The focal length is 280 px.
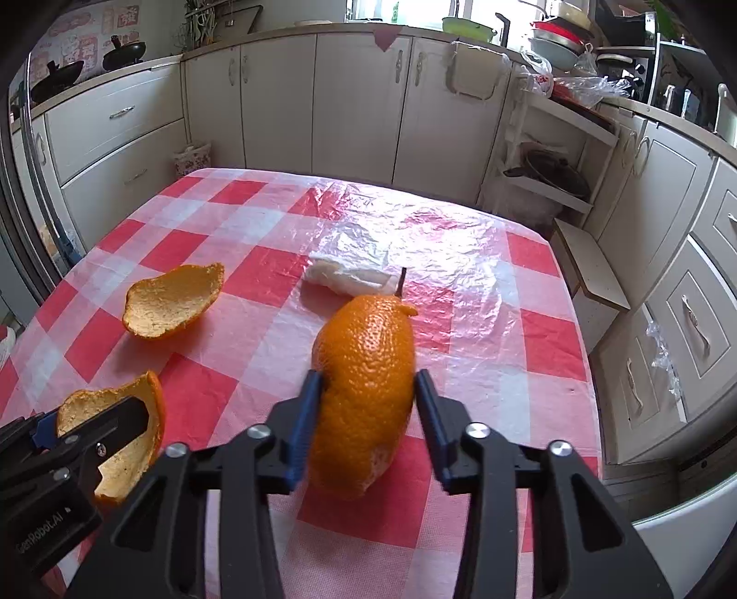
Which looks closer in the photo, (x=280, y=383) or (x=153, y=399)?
(x=153, y=399)

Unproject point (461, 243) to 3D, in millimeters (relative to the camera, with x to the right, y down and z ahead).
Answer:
(85, -61, 247)

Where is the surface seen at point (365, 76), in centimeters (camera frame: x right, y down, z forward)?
(-1.3, -88.3, 80.7)

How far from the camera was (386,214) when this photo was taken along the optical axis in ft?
0.876

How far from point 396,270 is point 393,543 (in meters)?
0.179

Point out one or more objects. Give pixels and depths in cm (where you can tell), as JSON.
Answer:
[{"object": "crumpled white tissue", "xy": [346, 277], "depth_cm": 17.7}, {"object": "crinkled clear plastic sheet", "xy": [452, 249]}]

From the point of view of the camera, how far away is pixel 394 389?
10.7cm

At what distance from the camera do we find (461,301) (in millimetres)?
197

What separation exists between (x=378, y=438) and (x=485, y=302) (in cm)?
14.2

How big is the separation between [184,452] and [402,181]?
1211 millimetres

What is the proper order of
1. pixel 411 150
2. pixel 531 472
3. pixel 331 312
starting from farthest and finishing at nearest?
pixel 411 150
pixel 331 312
pixel 531 472

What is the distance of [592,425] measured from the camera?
0.131m

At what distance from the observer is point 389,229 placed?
0.819 feet

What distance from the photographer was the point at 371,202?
28.2cm

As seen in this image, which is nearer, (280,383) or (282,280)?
(280,383)

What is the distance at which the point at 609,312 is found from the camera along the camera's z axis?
53.1 cm

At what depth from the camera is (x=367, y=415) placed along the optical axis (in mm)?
98

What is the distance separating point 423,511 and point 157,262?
0.269 metres
